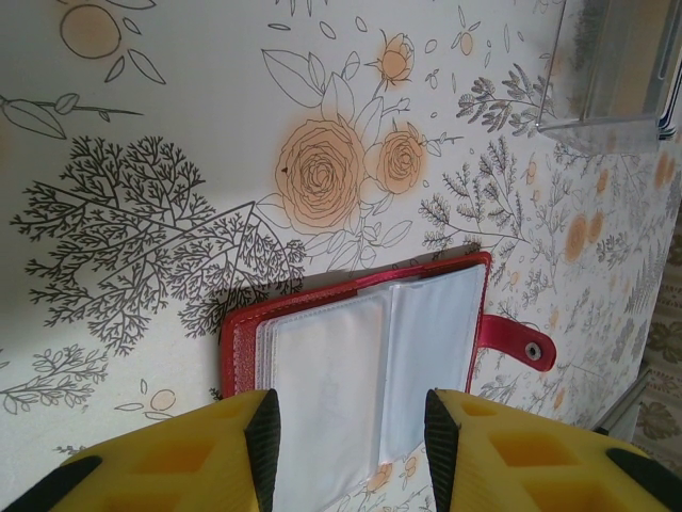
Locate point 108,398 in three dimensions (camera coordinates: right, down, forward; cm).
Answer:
(-6.7, 4.0, 11.7)

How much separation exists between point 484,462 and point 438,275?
14.0 centimetres

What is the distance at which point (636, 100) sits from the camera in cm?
21.9

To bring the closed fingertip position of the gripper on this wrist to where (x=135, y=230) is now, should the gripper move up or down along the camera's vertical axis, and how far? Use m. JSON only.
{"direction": "up", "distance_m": 0.041}

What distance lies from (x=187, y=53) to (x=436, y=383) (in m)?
0.184

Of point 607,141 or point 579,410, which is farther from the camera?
point 579,410

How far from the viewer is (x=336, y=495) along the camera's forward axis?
0.183m

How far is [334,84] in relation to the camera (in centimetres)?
14.4

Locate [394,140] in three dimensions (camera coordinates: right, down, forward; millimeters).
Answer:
(21, -48, 170)

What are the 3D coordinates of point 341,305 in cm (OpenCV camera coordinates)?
(-0.1, 1.8, 15.7)

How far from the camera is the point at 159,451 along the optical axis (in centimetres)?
6.8

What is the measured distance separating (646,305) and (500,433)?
23.93 inches

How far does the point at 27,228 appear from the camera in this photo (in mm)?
96

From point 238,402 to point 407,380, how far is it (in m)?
0.129

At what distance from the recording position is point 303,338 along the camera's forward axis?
148mm

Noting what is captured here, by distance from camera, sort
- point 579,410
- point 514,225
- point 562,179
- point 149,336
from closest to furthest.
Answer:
point 149,336 → point 514,225 → point 562,179 → point 579,410

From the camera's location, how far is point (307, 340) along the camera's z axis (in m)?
0.150

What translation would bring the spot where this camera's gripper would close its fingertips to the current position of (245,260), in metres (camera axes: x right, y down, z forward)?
(-0.034, -0.033, 0.043)

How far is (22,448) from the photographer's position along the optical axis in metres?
0.106

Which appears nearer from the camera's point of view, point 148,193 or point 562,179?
point 148,193

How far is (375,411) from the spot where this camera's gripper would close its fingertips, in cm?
9.9

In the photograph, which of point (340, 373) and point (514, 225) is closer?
point (340, 373)

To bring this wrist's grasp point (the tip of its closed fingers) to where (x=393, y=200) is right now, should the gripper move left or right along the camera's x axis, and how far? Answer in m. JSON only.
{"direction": "right", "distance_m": 0.019}

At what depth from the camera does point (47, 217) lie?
0.099m

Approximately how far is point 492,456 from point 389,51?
14.4 cm

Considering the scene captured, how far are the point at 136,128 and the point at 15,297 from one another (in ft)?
0.165

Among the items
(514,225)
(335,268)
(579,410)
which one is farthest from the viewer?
(579,410)
